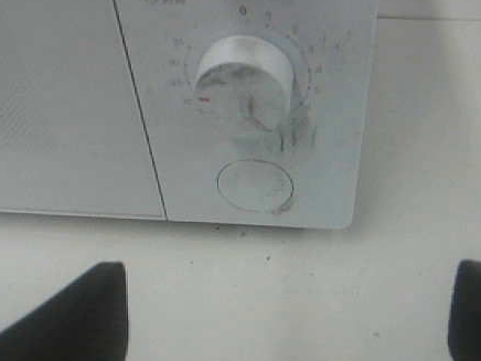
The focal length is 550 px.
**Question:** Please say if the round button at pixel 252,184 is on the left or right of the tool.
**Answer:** left

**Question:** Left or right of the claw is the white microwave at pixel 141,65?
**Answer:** left

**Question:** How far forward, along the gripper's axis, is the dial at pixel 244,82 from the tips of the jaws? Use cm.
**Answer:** 9.1 centimeters

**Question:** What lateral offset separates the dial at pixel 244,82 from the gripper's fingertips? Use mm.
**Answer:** left 15 millimeters

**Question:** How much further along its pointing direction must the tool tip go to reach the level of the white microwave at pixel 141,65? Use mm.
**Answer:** 113 millimeters

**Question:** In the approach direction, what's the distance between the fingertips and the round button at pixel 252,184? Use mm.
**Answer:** 134 millimeters

